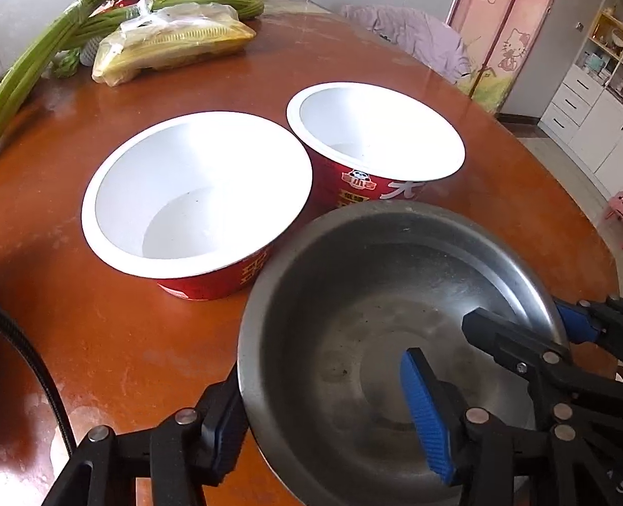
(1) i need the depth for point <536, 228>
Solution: 21.8 cm
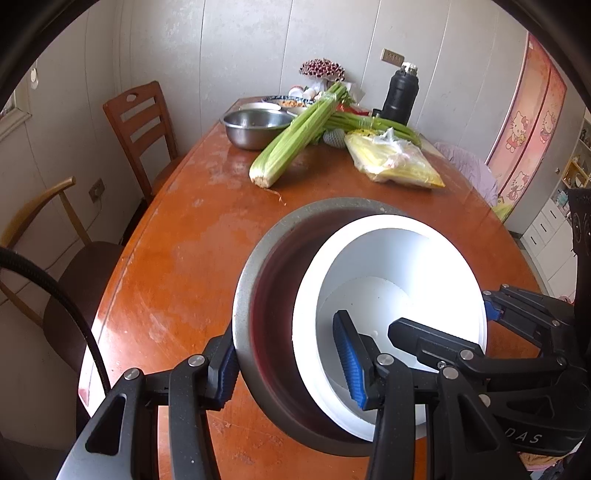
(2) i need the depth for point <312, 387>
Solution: 7.2 cm
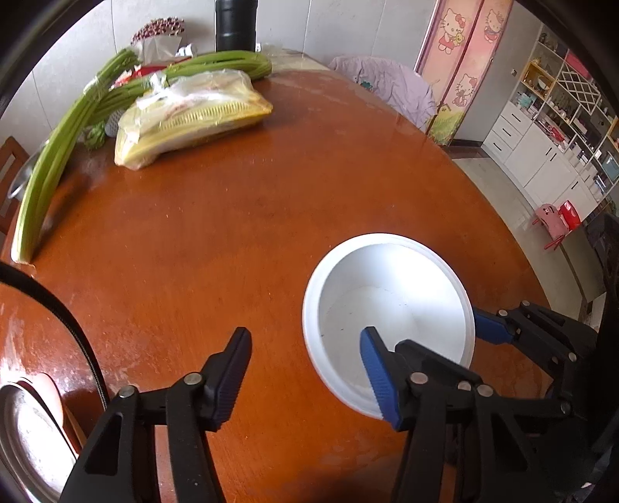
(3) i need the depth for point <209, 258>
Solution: 18.2 cm
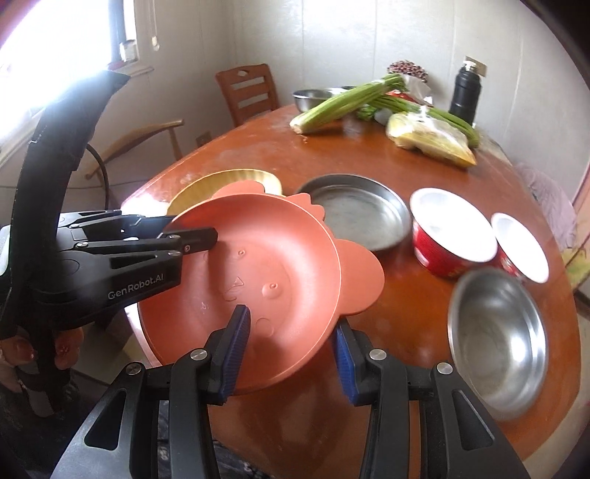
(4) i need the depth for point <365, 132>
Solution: 46.5 cm
